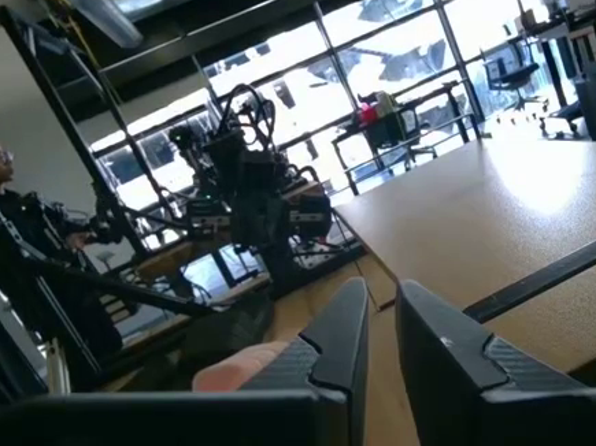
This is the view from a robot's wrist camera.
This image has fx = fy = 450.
The spot at (136, 155) sits 3.3 meters from the camera.
The distance from the camera to the spot at (334, 49) comes out to 3.7 meters.
Of the spot at (389, 319) and the spot at (370, 40), nearest the camera position is the spot at (389, 319).
